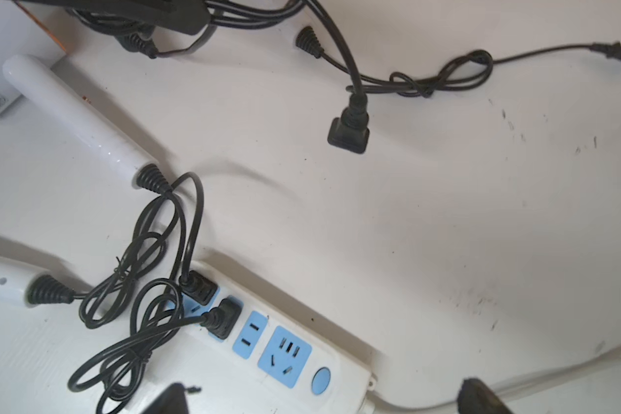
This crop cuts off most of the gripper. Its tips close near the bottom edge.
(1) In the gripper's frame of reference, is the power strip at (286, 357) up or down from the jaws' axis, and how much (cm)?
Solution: 12.7cm down
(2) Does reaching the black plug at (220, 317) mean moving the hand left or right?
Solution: Left
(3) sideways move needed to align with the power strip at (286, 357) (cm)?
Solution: 2.6cm to the left
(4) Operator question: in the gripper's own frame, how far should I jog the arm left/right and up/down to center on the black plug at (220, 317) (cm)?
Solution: 7.8cm to the left / 9.8cm down
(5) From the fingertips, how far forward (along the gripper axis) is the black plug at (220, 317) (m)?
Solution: Approx. 0.140m
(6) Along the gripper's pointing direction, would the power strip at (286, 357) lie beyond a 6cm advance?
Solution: Yes
